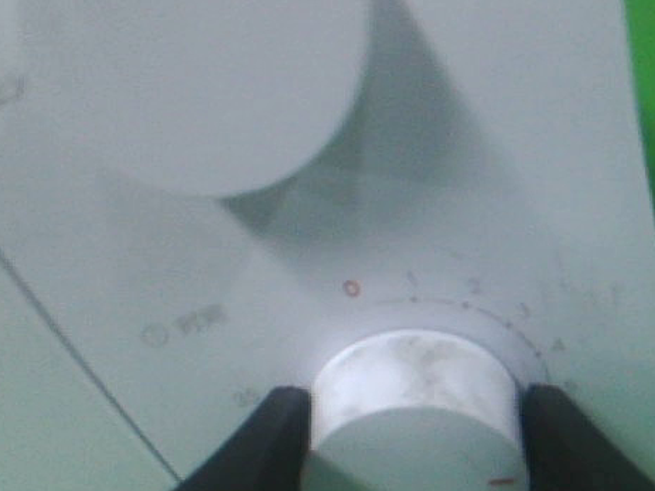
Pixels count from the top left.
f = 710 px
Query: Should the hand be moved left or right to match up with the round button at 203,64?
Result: Left.
